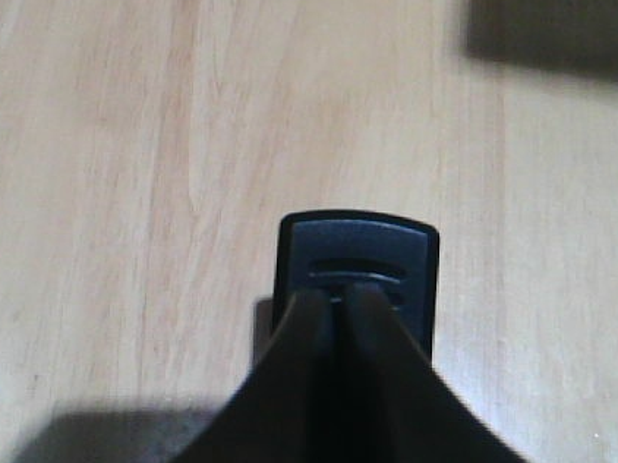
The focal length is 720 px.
I want the one farther from the camera, the spot at pixel (107,444) or the spot at pixel (217,44).
the spot at pixel (217,44)
The spot at pixel (604,340) — depth, in cm?
roughly 21.8 centimeters
Which is the closer of the two, the spot at pixel (311,299) or the spot at pixel (302,199)?
the spot at pixel (311,299)
Along the viewing direction, how far away is the spot at pixel (409,246), in cm?
roughly 13.2 centimeters
Depth to the spot at pixel (236,123), please. (in cm)
roughly 23.9 centimeters
How far is it from the spot at pixel (409,246) over to the spot at pixel (236,123), in cm?
roughly 12.1 centimeters
What distance is there between the spot at pixel (107,444) and the spot at pixel (604,340), in cm?
roughly 14.5 centimeters
Taking depth into account, what's the distance between the spot at pixel (302,199) and the spot at pixel (217,44), in cm?
roughly 6.5 centimeters
